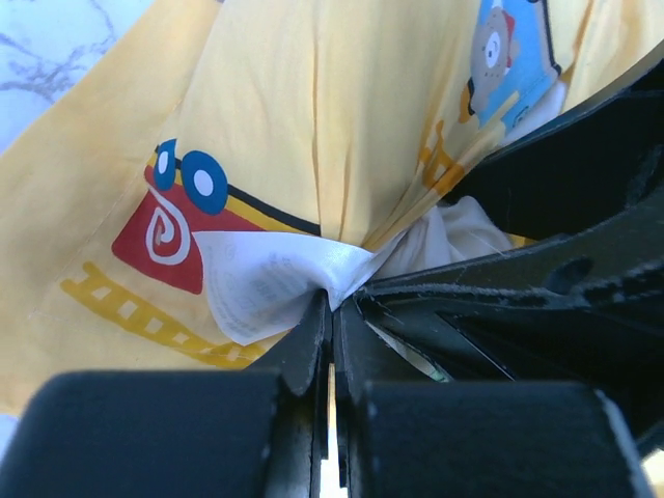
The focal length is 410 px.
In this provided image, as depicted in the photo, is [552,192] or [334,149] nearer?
[334,149]

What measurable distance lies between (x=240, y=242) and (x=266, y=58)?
54 millimetres

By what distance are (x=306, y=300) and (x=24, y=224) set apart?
93 millimetres

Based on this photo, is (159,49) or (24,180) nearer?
(24,180)

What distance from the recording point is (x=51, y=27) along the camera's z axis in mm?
143

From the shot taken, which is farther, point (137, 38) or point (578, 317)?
point (137, 38)

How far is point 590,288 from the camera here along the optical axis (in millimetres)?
64

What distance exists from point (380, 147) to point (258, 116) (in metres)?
0.037

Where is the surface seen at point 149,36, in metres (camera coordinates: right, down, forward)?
(-0.071, -0.081, 0.153)

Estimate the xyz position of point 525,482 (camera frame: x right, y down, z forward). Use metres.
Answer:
(0.013, 0.016, 0.028)

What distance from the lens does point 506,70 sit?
0.479ft

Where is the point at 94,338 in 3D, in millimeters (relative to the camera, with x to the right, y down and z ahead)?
(-81, 29, 134)

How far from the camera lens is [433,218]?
0.137m

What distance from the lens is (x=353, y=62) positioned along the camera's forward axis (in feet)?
0.370

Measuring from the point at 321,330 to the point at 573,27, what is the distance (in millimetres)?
154

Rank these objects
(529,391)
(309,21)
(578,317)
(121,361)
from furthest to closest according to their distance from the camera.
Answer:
1. (121,361)
2. (309,21)
3. (578,317)
4. (529,391)

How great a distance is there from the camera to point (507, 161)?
14.2cm

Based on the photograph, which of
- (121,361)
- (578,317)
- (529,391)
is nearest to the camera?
(529,391)

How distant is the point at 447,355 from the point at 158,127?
0.129 meters

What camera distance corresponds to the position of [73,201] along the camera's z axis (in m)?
0.136

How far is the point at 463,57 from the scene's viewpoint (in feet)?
0.433

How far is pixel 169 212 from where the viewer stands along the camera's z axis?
137 millimetres

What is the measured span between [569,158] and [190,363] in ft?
0.476
